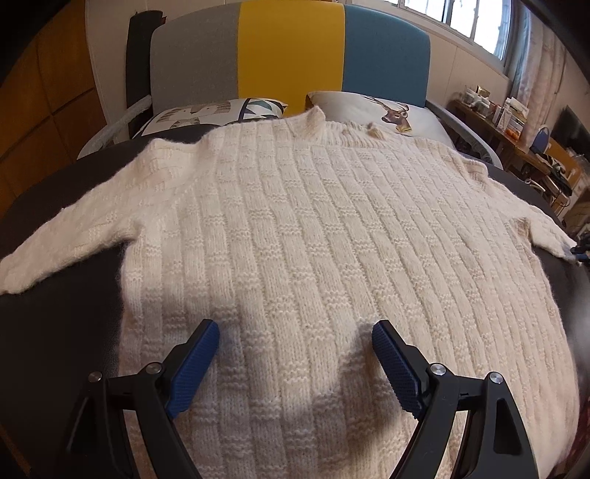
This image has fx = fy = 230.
Q1. Need the farther of the point at (198, 275) and the point at (409, 201) from the camera. Answer in JSON.
A1. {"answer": "point at (409, 201)"}

Q2. Need the farther of the cream sweater at (295, 239) and the point at (191, 411) from the camera. Answer in JSON.
A2. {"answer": "cream sweater at (295, 239)"}

Q3. Need the farther of the point at (275, 66) and the point at (245, 168) from the camera. Answer in JSON.
A3. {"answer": "point at (275, 66)"}

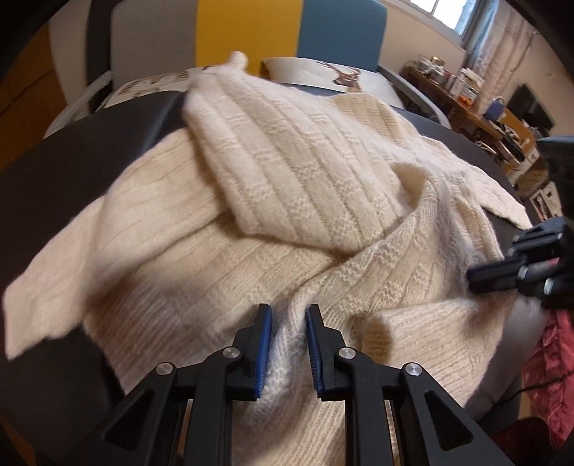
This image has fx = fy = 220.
Q4. Need the farther of the white deer-print pillow at (323, 75) and the cream ribbed-knit sweater at (287, 172) from the camera. Answer in JSON.
A4. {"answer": "white deer-print pillow"}

Q5. Need the farther of the point at (347, 257) and the point at (110, 153) from the camera. Answer in JSON.
A5. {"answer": "point at (110, 153)"}

